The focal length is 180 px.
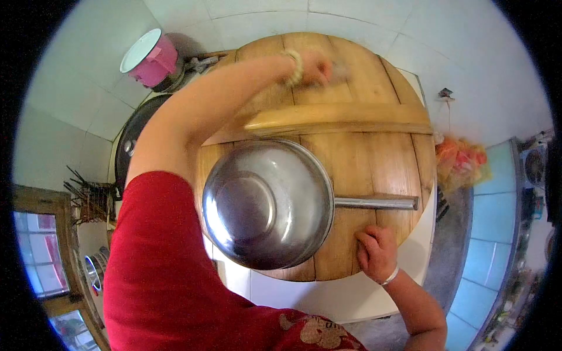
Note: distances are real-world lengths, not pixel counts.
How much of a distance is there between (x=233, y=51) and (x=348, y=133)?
14.59 inches

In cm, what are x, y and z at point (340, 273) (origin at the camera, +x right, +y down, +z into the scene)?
(10.9, 18.5, 31.4)

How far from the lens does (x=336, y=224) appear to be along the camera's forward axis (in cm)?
32.1

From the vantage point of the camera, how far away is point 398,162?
0.33 metres

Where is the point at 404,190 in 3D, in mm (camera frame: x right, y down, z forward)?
(254, 19, 324)

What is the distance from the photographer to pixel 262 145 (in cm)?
28.4

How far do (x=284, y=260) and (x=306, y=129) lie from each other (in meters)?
0.23

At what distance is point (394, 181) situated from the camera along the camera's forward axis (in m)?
0.33

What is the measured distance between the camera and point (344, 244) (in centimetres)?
31.6

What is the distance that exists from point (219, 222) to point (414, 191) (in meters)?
0.39

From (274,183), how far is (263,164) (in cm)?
3.0

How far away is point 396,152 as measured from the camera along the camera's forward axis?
0.33m

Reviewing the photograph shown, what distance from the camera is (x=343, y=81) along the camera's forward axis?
0.34 m

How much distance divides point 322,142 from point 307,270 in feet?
0.82

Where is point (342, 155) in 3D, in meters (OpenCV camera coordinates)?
(0.108, -0.049, 0.332)

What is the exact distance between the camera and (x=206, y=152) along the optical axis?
13.29 inches

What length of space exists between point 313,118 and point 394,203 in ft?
0.70

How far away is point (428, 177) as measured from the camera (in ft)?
1.05
